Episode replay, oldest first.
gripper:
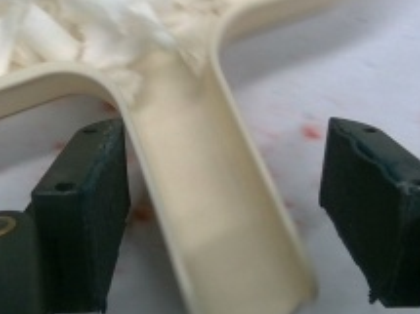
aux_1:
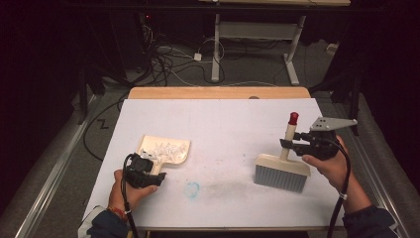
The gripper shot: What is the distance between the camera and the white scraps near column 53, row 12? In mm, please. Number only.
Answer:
107
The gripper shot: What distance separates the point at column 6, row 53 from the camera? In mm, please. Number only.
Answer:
104
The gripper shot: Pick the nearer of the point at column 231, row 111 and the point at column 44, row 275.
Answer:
point at column 44, row 275
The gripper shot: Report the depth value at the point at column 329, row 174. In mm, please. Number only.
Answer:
97
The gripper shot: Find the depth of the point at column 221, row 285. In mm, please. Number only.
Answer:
97
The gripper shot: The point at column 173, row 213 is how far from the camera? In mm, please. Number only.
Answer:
101
